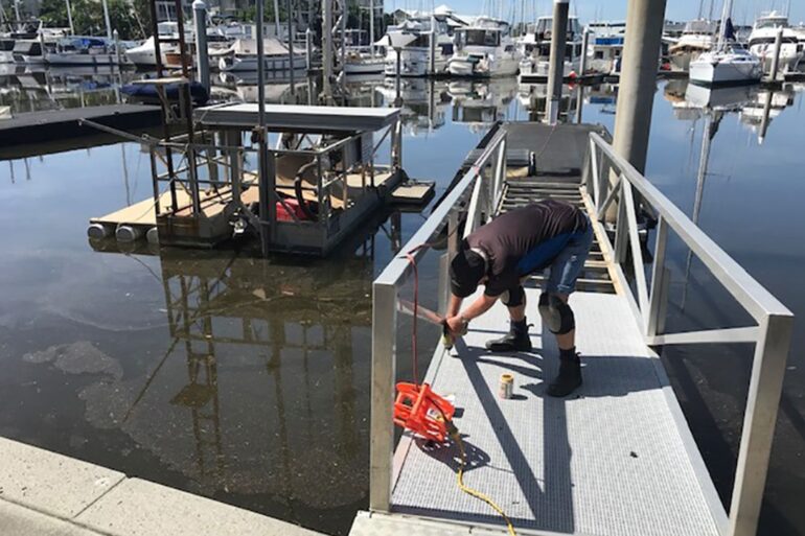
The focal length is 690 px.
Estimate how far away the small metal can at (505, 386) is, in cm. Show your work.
Edge pixels: (507, 373), (506, 399)
Real span ≈ 15.7 cm
Apparent span = √((507 - 506)² + (399 - 373)²) = 26 px
Distance = focal length × real span / apparent span = 690 × 15.7 / 26 = 416.7 cm
